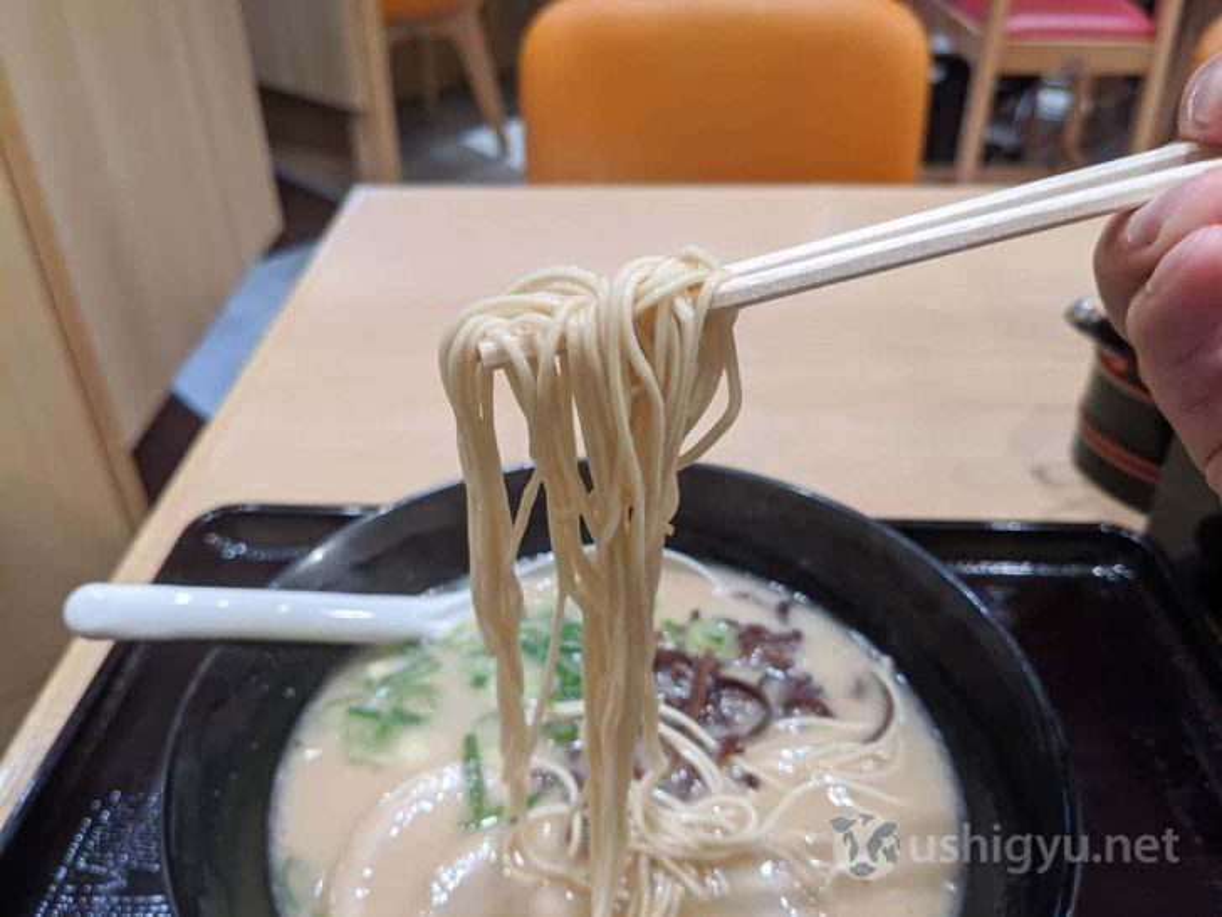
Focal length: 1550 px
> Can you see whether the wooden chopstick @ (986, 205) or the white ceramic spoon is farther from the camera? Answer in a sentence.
Of the wooden chopstick @ (986, 205) and the white ceramic spoon, the one with the larger depth is the white ceramic spoon.
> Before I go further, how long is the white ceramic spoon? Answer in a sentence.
The length of the white ceramic spoon is about 5.8 in.
